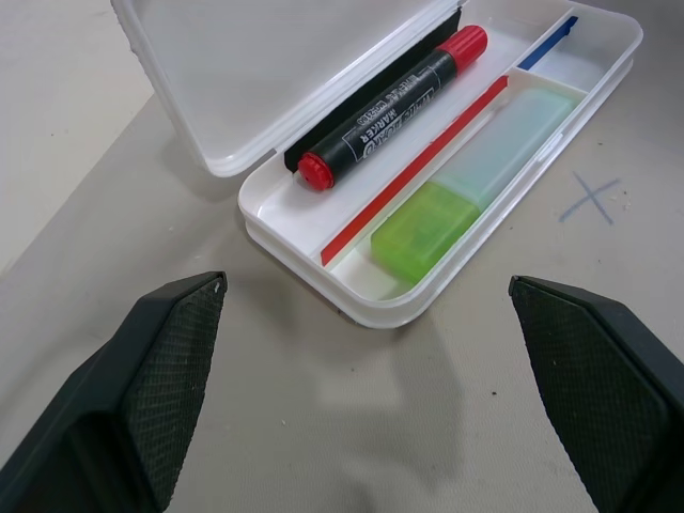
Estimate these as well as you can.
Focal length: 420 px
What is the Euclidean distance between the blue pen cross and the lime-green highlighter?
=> Around 71 mm
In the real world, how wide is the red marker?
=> Around 17 mm
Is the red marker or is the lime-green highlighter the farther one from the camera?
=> The red marker
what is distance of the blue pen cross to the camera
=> Around 168 mm
